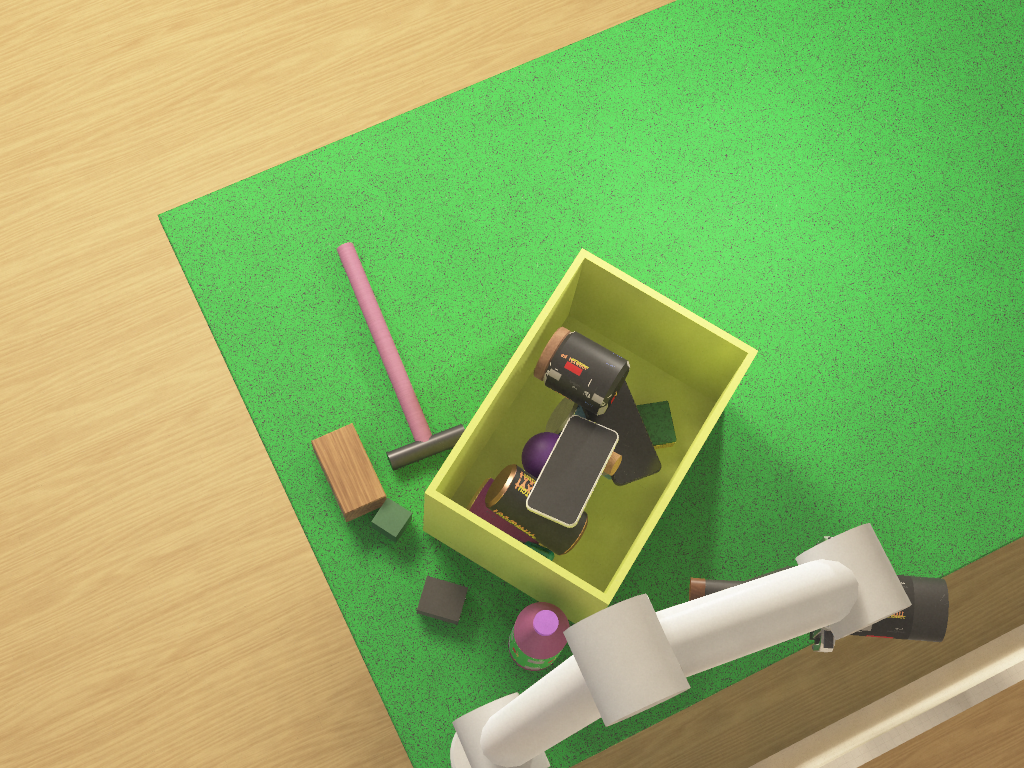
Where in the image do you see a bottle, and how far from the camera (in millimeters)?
(538, 636), 1930 millimeters

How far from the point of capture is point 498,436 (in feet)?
7.136

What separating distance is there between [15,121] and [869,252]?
73.04 inches

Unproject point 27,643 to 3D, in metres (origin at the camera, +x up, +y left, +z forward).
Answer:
(-0.484, 0.904, 2.950)

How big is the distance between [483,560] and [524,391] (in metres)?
0.256

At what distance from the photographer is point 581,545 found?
213.7 centimetres

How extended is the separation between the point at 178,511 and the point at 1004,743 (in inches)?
64.52

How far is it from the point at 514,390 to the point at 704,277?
1.137 feet

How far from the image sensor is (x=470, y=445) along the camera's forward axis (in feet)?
6.584

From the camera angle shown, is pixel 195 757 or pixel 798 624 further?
pixel 195 757

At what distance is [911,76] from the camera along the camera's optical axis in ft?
7.831

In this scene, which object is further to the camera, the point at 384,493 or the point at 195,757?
the point at 195,757

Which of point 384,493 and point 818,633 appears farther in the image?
point 384,493

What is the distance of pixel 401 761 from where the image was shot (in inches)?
115.32

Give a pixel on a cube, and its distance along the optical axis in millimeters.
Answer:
[391, 520], 2094 millimeters

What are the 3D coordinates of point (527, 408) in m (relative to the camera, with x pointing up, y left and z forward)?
(-0.034, -0.021, 2.190)

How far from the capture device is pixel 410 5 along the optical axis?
3.401 m

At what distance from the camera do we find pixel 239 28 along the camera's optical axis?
132.26 inches

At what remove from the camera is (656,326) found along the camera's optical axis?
2.094 metres
